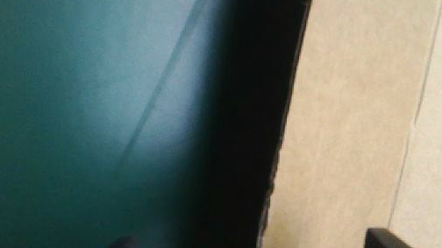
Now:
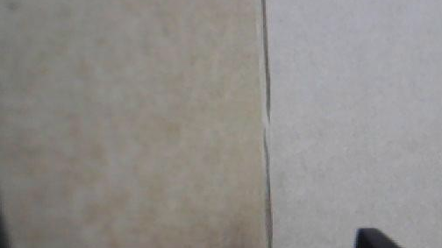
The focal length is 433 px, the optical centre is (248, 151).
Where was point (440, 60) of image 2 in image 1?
out of view
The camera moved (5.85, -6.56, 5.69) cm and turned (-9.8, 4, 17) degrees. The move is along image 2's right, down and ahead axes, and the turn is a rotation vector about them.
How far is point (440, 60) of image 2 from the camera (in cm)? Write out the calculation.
Match in image 1: out of view, so can't triangulate
Depth by eye ≈ 17.8 cm
